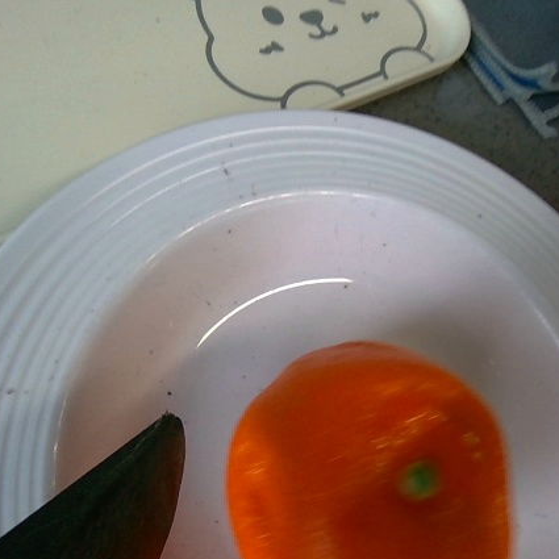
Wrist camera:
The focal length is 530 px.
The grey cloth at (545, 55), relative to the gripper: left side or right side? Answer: right
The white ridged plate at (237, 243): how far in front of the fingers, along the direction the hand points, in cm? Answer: roughly 7.7 cm
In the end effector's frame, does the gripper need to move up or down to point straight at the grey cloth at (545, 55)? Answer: up
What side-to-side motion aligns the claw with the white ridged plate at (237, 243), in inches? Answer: 1.7 in to the left
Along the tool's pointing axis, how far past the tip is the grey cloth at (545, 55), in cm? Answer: roughly 21.4 cm
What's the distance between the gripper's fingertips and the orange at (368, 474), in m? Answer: roughly 0.014 m
